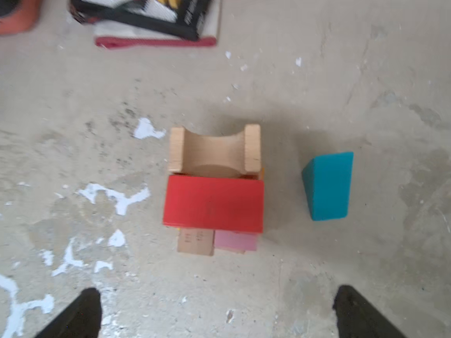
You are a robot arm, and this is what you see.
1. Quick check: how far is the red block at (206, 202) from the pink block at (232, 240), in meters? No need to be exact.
around 0.04 meters
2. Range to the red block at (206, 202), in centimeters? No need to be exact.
around 16 centimeters
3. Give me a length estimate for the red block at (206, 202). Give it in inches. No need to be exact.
around 2 inches
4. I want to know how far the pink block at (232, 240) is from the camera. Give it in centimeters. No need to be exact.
around 18 centimeters
